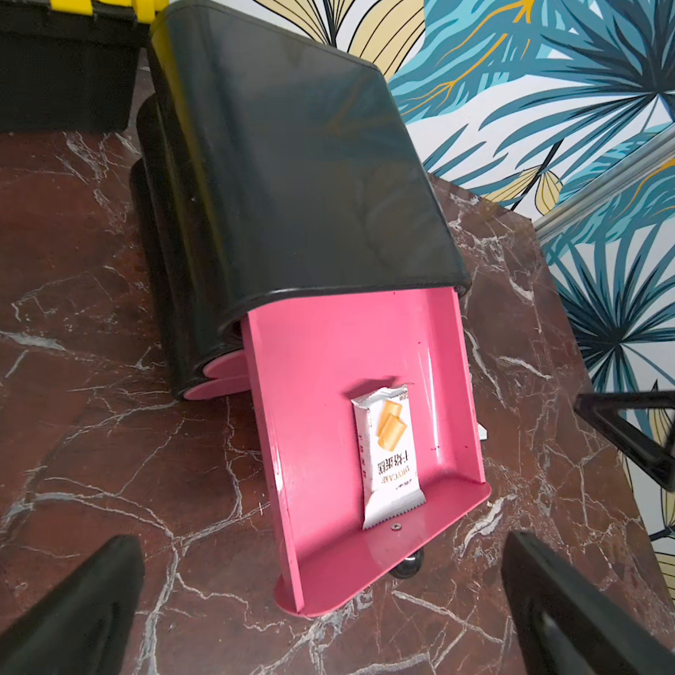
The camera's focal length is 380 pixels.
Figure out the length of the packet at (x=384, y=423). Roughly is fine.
0.08 m
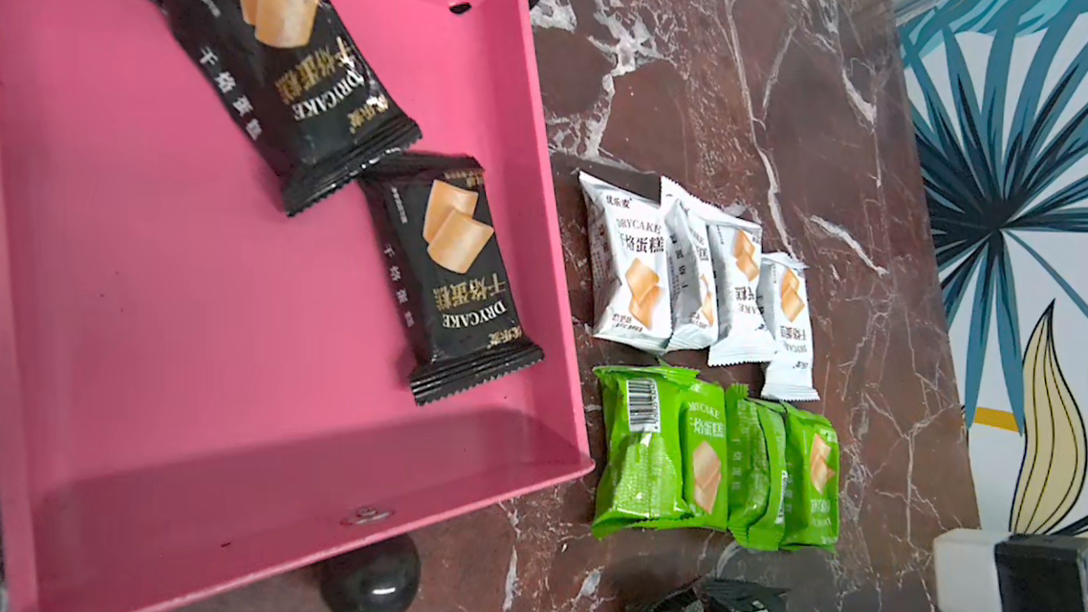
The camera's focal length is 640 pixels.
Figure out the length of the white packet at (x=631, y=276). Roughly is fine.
0.07 m
